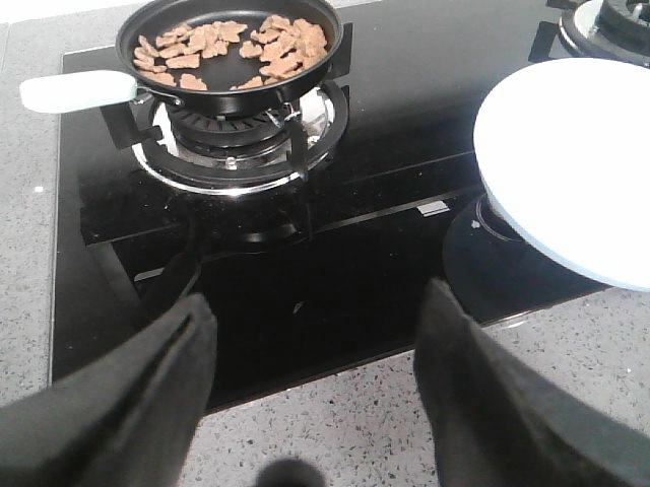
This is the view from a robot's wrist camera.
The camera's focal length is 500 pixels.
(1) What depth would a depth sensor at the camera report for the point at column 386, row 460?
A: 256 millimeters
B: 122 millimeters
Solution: A
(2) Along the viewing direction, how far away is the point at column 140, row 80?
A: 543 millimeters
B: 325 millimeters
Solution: B
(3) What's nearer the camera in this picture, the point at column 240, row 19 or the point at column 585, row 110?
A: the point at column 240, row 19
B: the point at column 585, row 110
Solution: B
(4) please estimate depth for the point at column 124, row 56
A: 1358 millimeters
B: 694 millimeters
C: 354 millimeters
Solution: C
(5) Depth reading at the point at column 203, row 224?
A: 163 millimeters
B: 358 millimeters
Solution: B
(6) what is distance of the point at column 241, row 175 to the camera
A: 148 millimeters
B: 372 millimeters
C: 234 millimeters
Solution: B
